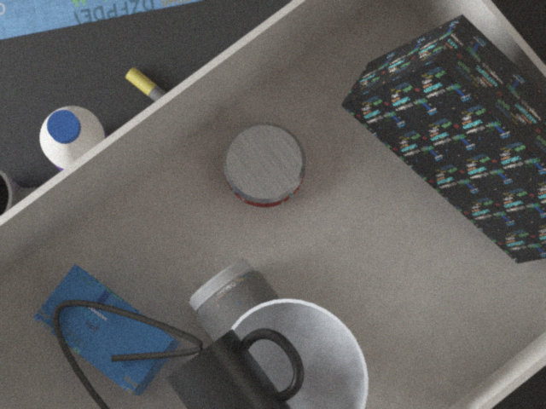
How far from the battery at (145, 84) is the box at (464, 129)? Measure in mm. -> ~361 millimetres
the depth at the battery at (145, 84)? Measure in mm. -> ~1223 millimetres
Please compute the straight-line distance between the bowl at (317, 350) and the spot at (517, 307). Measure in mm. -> ~237 millimetres
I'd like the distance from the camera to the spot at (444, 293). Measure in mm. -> ~1196 millimetres
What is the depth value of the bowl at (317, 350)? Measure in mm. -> ~1087 millimetres
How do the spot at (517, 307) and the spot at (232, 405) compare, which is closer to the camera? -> the spot at (232, 405)
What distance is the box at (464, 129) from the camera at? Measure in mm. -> ~1040 millimetres
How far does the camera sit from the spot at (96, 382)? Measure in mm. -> ~1183 millimetres
